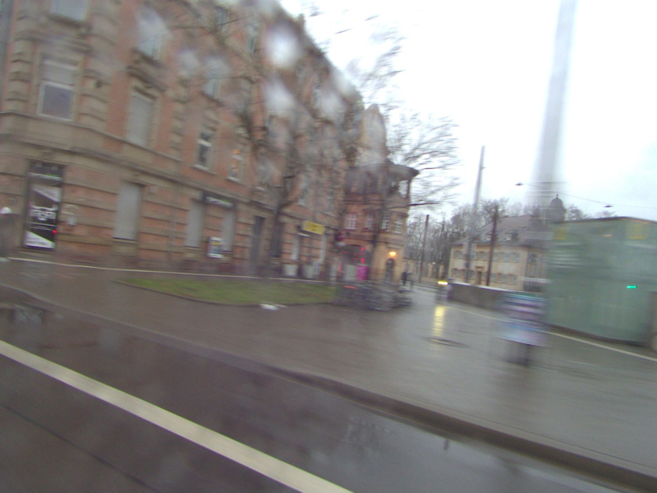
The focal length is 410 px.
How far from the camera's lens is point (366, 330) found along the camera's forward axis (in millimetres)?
9299

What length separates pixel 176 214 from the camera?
19.2m

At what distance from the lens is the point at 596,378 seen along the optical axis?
719cm

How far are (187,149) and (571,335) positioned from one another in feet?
59.3

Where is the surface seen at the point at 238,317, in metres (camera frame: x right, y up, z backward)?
(-1.96, -1.49, -8.69)

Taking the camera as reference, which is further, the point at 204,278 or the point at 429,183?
the point at 429,183

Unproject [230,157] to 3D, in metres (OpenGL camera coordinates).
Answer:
(-5.44, 4.71, -22.18)

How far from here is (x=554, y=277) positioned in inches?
663

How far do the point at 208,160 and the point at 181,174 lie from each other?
2.35m

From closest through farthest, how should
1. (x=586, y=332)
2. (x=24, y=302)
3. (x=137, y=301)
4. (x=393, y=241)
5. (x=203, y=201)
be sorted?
(x=24, y=302)
(x=137, y=301)
(x=586, y=332)
(x=203, y=201)
(x=393, y=241)

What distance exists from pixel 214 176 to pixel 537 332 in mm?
17700

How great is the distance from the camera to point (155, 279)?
13.3 meters

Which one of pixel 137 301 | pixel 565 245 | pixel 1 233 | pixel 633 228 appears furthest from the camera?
pixel 565 245

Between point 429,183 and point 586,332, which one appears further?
point 429,183

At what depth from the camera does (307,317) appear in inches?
400

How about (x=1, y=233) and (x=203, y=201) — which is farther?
(x=203, y=201)

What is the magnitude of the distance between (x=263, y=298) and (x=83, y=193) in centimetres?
829

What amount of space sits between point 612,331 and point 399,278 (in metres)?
31.6

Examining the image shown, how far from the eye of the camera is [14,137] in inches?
550

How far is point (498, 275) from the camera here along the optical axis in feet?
210

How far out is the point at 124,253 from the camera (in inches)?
661

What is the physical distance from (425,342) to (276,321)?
127 inches

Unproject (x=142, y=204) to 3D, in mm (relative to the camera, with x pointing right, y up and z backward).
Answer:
(-8108, 1769, -17390)
